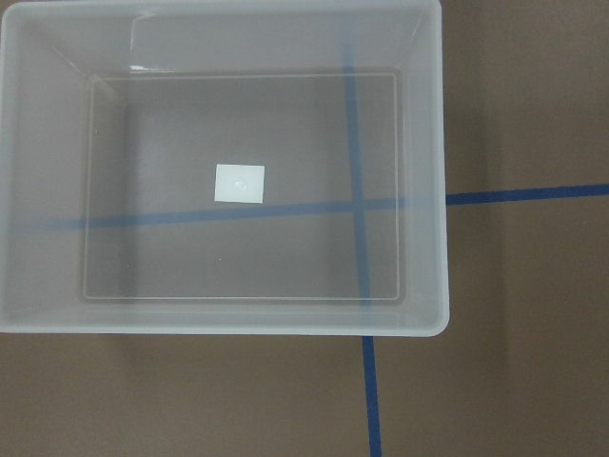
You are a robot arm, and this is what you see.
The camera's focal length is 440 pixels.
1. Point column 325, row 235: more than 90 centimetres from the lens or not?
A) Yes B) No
B
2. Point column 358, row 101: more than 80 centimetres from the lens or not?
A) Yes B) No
B
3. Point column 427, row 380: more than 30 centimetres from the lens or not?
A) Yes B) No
A
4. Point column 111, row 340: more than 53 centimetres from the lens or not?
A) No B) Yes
A
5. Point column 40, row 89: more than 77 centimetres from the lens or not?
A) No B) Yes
A
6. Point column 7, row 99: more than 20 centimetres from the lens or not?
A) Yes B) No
A
